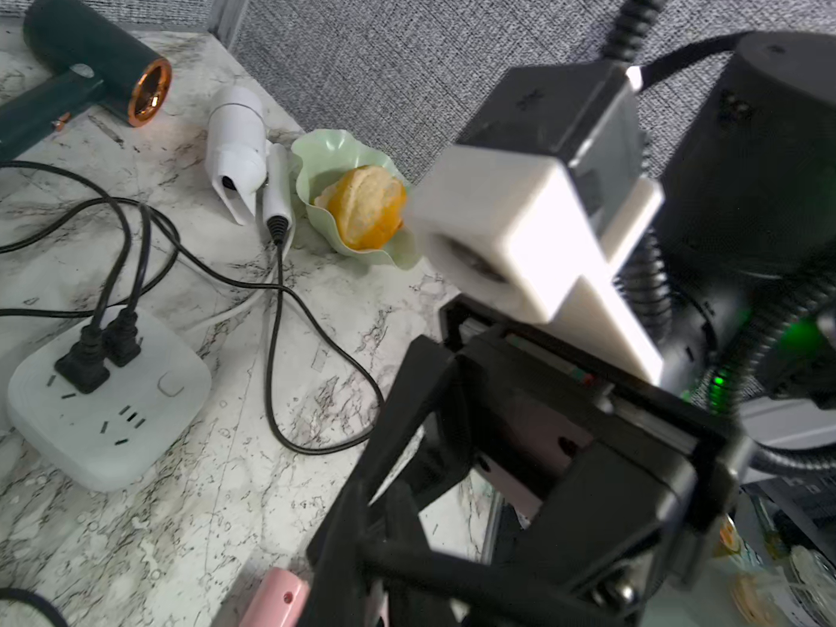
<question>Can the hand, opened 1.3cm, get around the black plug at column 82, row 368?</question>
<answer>No</answer>
